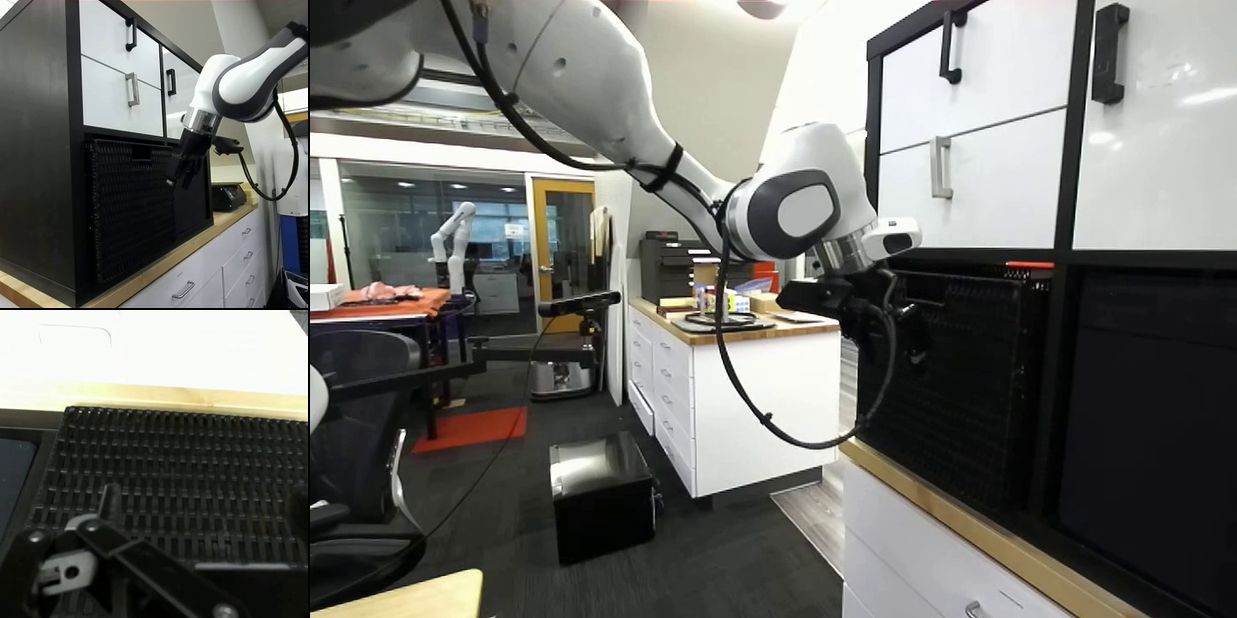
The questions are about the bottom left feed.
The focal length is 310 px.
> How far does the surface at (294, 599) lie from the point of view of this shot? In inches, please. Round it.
Estimated at 3 inches.
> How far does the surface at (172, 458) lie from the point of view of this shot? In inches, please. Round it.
Estimated at 12 inches.
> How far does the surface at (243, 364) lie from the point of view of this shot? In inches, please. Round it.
Estimated at 19 inches.
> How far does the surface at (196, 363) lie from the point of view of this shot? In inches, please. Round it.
Estimated at 18 inches.
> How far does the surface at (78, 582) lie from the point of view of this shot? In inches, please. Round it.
Estimated at 5 inches.
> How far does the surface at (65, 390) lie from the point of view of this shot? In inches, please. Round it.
Estimated at 16 inches.
